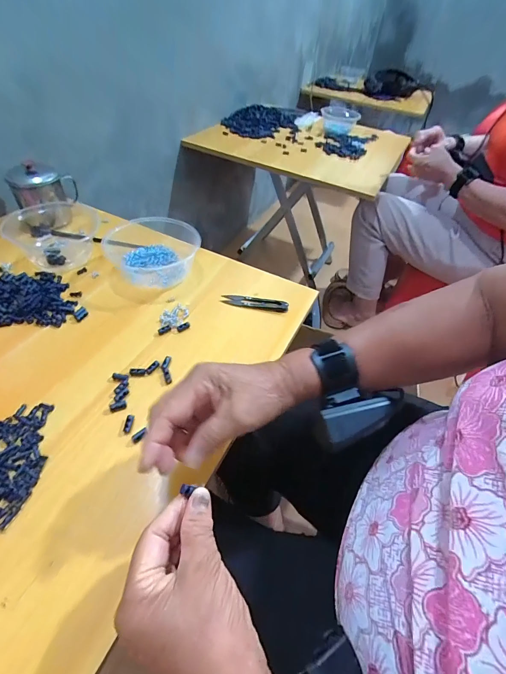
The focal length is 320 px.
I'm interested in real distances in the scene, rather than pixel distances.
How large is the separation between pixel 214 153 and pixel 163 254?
0.521 meters

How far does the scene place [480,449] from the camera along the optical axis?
19.7 cm

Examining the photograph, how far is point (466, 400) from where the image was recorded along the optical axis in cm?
22.4

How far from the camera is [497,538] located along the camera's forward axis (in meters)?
0.169

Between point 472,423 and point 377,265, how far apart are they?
2.819ft

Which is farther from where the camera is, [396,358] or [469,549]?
[396,358]

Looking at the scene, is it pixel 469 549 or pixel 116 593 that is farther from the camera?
pixel 116 593

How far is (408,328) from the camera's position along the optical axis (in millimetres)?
293

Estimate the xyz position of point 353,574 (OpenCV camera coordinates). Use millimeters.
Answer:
(78, 185, 253)

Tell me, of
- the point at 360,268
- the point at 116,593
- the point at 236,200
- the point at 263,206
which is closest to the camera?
the point at 116,593

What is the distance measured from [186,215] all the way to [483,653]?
46.30 inches

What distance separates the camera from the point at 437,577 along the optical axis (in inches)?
7.65

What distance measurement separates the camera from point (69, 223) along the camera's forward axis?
23.94 inches

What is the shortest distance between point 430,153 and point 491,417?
33.23 inches

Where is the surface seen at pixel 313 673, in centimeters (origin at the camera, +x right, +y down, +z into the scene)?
(3.4, 18.9, 18.2)

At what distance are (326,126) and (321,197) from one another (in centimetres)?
54.9

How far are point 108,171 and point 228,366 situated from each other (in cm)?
78.7

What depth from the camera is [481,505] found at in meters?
0.181

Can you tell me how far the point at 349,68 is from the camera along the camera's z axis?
4.991ft

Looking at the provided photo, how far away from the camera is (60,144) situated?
748 millimetres

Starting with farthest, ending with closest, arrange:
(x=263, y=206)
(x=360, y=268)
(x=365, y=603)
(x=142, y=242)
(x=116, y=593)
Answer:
(x=263, y=206)
(x=360, y=268)
(x=142, y=242)
(x=116, y=593)
(x=365, y=603)

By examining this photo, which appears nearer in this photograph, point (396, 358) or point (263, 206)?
point (396, 358)

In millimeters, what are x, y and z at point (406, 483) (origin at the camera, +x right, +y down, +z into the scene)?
(127, 121, 268)
